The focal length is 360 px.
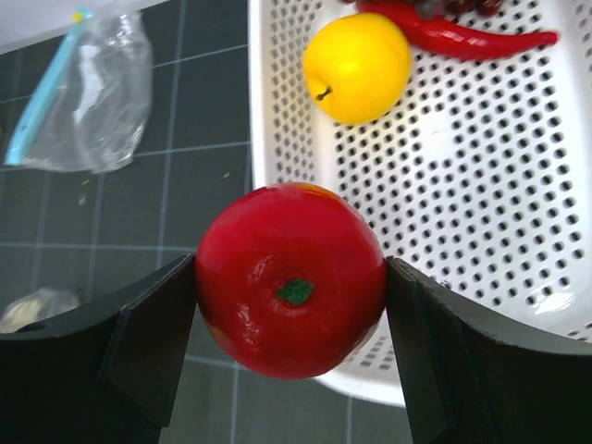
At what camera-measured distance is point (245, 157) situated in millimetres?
362

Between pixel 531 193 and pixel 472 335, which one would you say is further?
pixel 531 193

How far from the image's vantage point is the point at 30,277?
47.0 centimetres

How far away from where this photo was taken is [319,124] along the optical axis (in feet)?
1.06

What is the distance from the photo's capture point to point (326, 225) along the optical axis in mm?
119

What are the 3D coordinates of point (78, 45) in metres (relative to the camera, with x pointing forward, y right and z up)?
(0.457, -0.280, 0.224)

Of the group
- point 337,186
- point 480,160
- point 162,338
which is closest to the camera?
point 162,338

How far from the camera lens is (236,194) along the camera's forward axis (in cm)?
36.1

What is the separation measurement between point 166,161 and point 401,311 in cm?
34.8

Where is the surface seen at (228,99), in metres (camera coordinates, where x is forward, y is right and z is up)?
(0.380, -0.072, 0.128)

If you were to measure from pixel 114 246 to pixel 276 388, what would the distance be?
0.810 feet

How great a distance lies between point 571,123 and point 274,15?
0.775ft

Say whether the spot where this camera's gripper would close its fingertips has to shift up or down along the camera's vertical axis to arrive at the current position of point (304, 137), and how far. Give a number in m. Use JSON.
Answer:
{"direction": "up", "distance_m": 0.090}

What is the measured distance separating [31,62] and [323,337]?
0.63 m

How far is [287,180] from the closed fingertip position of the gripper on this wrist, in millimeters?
141

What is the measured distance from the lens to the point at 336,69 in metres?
0.27

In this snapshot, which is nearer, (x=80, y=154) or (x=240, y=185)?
(x=240, y=185)

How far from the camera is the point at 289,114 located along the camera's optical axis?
29.6 cm

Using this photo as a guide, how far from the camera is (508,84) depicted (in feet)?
0.90

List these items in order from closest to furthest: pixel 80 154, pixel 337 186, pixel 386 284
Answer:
pixel 386 284
pixel 337 186
pixel 80 154

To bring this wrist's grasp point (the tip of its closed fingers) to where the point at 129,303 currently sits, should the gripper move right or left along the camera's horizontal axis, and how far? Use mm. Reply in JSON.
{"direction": "left", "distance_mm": 39}

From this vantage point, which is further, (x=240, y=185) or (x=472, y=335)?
(x=240, y=185)

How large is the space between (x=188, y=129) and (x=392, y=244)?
0.826 feet

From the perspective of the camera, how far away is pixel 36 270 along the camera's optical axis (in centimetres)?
46.6

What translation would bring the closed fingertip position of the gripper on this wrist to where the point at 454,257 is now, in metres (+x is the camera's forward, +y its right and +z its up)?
(0.123, 0.121, -0.009)

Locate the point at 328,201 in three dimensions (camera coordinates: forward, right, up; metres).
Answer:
(0.128, 0.011, 0.007)

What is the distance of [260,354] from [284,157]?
7.38 inches
